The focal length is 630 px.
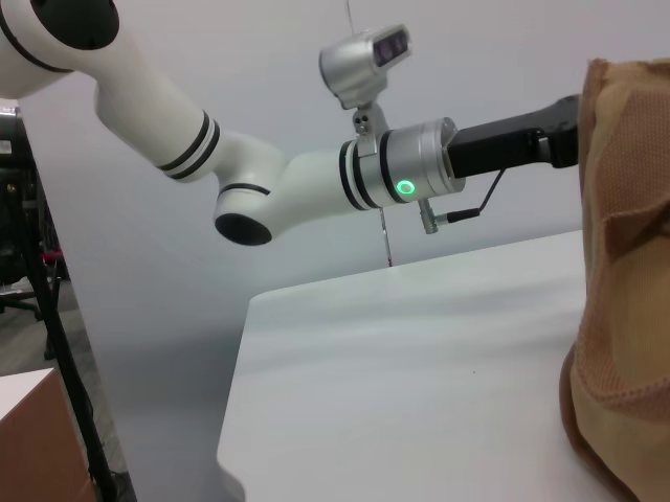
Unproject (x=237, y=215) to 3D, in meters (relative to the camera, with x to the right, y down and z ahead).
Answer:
(-0.097, -0.034, 0.586)

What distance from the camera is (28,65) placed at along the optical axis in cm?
46.4

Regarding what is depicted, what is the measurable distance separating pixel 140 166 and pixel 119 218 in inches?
2.82

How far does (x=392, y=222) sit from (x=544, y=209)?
0.671 feet

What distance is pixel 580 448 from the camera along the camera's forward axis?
1.317 feet

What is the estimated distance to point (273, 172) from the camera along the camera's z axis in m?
0.590

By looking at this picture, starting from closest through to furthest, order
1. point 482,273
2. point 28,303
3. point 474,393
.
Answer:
point 474,393 → point 482,273 → point 28,303

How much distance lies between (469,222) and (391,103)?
7.47 inches

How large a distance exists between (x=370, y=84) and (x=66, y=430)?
1251 millimetres

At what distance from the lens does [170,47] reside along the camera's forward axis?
0.776m

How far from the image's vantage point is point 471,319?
2.098ft

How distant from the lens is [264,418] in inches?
20.64

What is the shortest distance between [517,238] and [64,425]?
111.5 centimetres

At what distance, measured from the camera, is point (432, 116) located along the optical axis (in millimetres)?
817

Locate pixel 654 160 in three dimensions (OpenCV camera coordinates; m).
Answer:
(0.170, -0.050, 0.349)

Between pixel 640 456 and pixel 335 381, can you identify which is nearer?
pixel 640 456

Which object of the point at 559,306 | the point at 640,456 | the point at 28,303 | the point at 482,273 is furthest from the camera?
the point at 28,303

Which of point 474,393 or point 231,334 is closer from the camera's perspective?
point 474,393

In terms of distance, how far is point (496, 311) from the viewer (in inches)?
25.53

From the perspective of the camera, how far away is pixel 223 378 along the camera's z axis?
2.876ft

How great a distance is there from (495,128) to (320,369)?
26.7cm

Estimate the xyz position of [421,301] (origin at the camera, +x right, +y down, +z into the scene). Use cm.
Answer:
(8.9, 5.6, 71.3)

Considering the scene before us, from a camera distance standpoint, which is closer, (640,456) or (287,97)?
(640,456)
